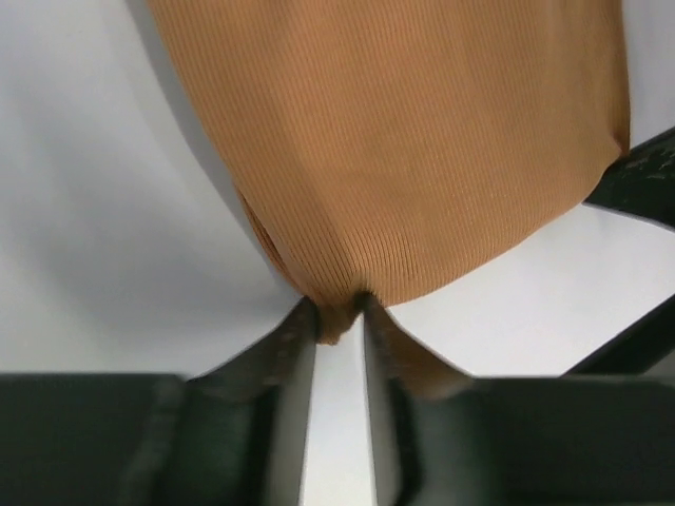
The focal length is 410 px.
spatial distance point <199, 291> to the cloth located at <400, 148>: 8.2 centimeters
